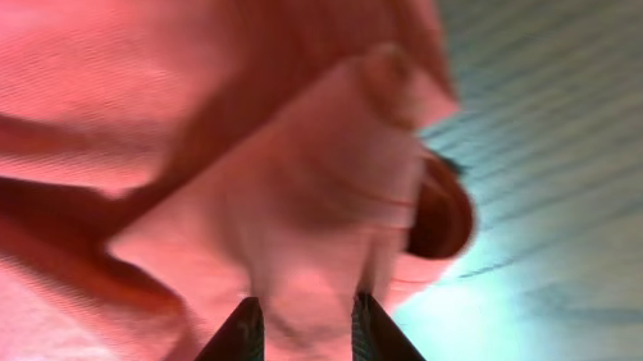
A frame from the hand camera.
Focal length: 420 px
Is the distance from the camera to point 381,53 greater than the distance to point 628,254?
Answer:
No
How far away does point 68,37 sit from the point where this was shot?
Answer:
4 inches.
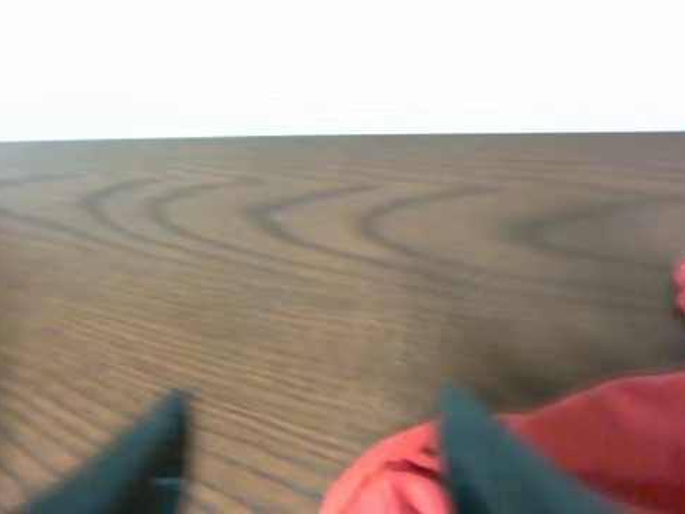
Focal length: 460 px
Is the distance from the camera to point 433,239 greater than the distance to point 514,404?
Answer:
Yes
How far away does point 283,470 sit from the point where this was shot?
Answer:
10 inches.
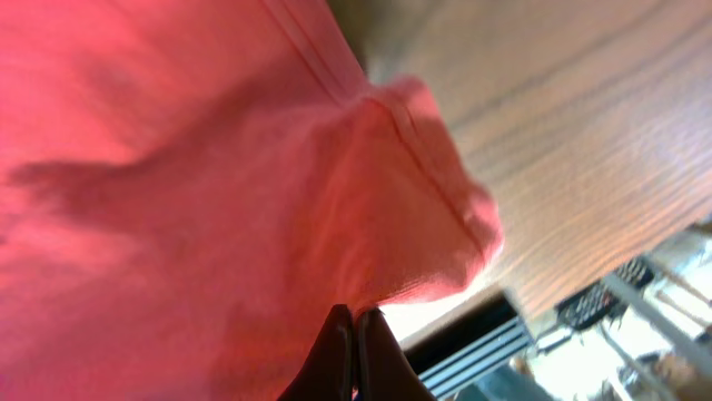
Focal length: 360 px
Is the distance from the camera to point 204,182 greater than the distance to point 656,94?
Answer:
No
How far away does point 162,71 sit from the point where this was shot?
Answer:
5 inches.
